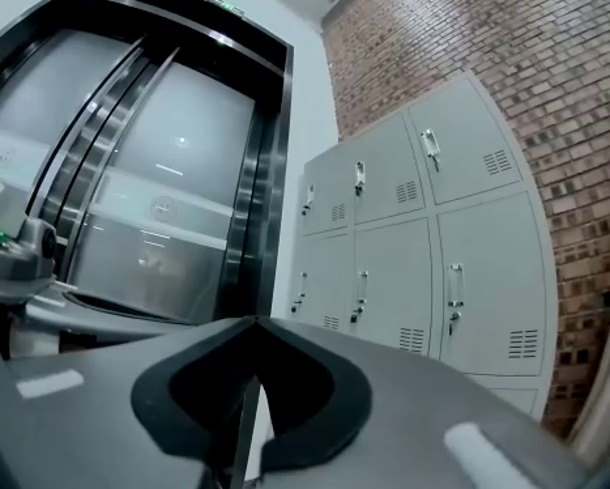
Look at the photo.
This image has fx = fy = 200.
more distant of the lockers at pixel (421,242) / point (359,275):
point (359,275)
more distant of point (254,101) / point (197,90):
point (254,101)
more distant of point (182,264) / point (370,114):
point (370,114)
